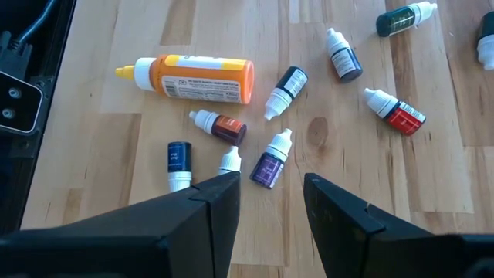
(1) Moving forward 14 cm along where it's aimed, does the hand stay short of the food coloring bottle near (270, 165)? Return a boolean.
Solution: false
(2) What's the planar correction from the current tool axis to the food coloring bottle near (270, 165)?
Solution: right by 0.4 cm and down by 2.7 cm
